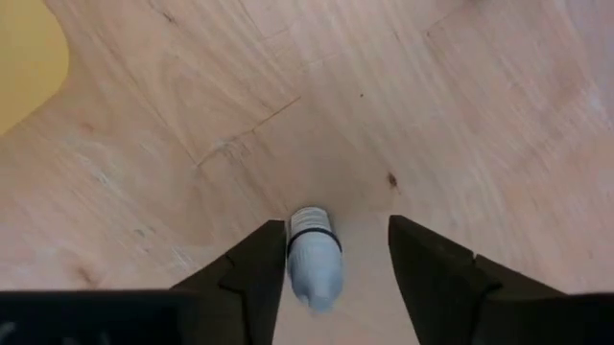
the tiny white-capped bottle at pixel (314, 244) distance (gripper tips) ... 21 mm.
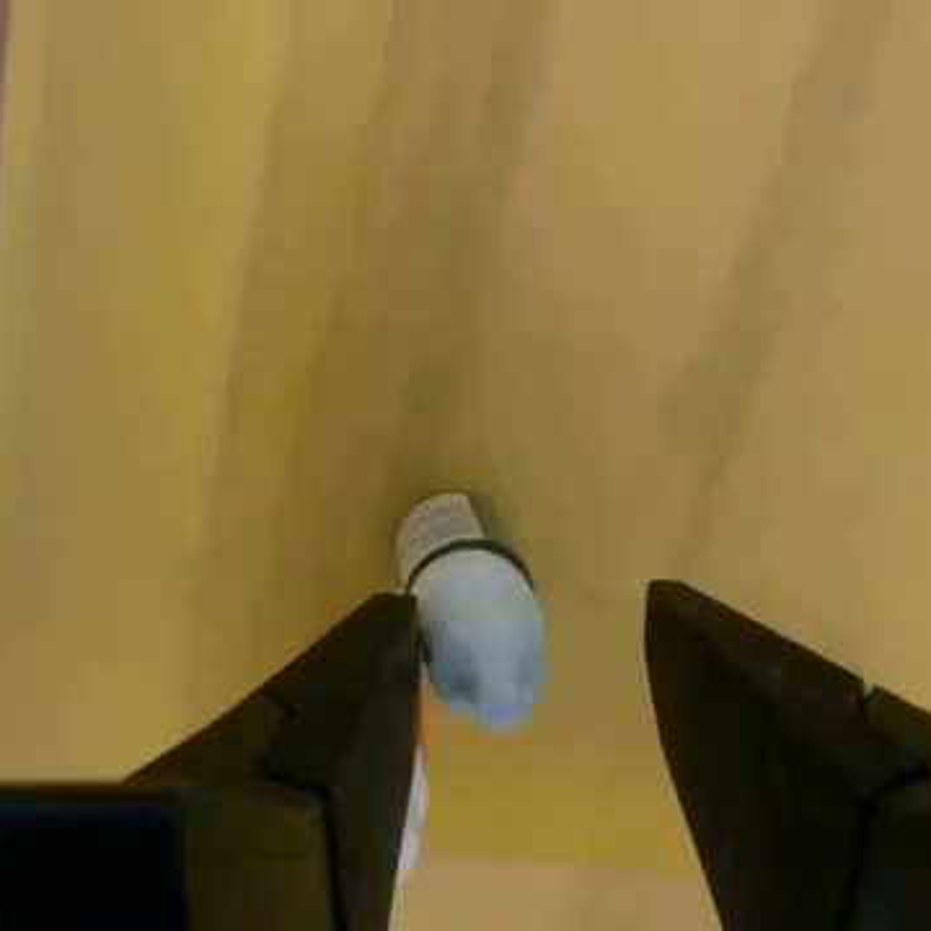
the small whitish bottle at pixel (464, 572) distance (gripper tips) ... 11 mm.
